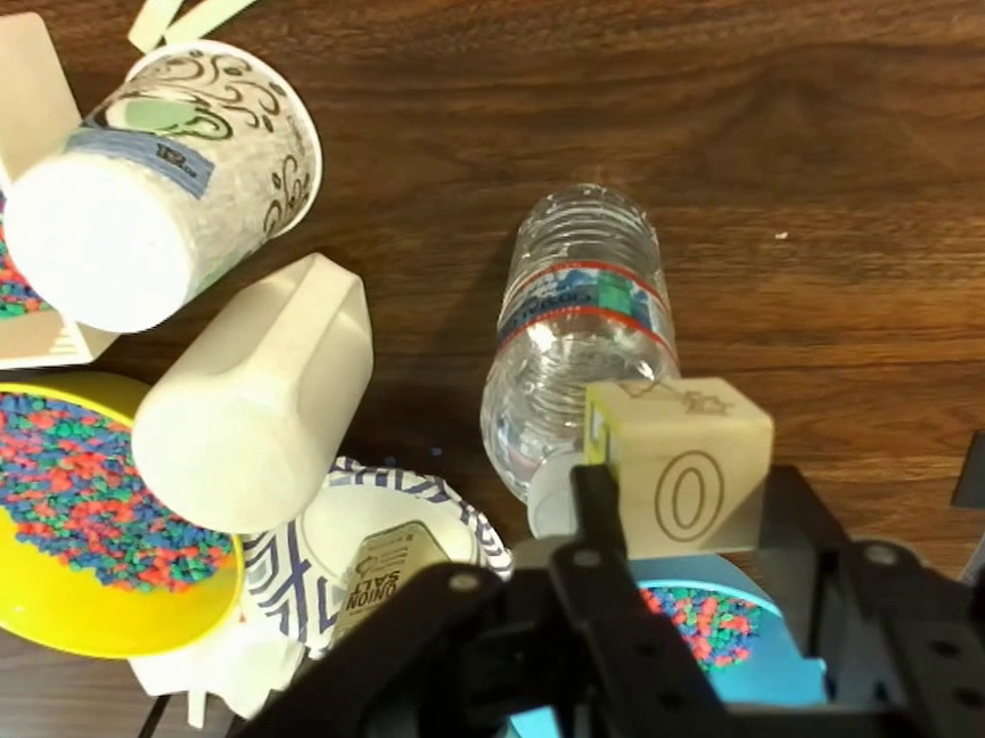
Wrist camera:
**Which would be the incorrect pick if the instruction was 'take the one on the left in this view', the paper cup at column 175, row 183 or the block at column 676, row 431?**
the block

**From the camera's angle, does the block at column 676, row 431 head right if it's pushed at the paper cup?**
no

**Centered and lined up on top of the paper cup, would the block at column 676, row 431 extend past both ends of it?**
no

